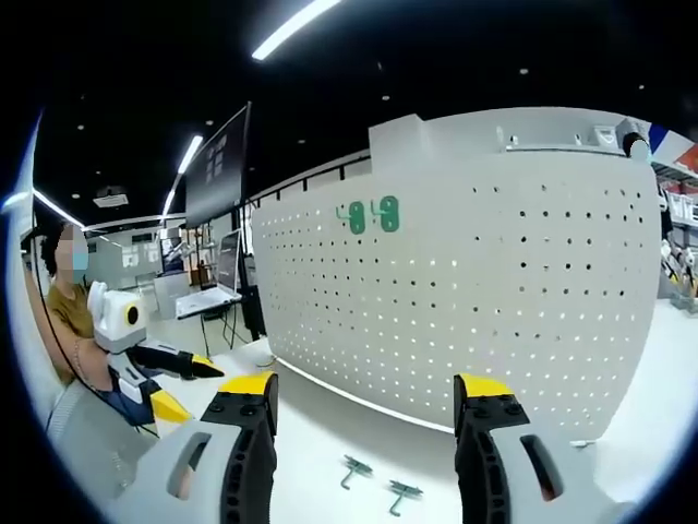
[request] Who's closer to the camera, the spot at (521, 229) or the spot at (467, 143)?
[reply] the spot at (521, 229)
[request] What's the distance from my viewpoint to the spot at (180, 252)?
[reply] approx. 3662 millimeters
[request] Estimate the distance between the camera and the spot at (227, 357).
[reply] approx. 527 millimeters
